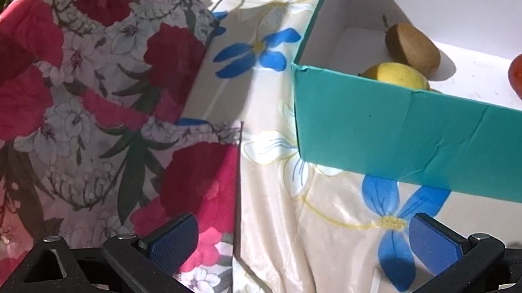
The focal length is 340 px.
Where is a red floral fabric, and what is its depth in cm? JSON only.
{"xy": [60, 131], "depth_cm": 22.5}
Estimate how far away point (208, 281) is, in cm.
23.5
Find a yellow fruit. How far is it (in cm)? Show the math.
Pixel: (397, 73)
Edge pixels: (370, 67), (428, 82)
Apparent span = √((428 − 370)² + (82 − 67)²) = 60 px
True span ≈ 5.3 cm
Distance = focal length × true span / apparent span = 340 × 5.3 / 60 = 30.0 cm
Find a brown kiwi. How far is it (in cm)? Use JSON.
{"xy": [407, 45], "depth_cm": 34.0}
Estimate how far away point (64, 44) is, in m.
0.24
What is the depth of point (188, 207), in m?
0.28
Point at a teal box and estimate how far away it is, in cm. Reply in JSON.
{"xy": [470, 138], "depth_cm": 21.4}
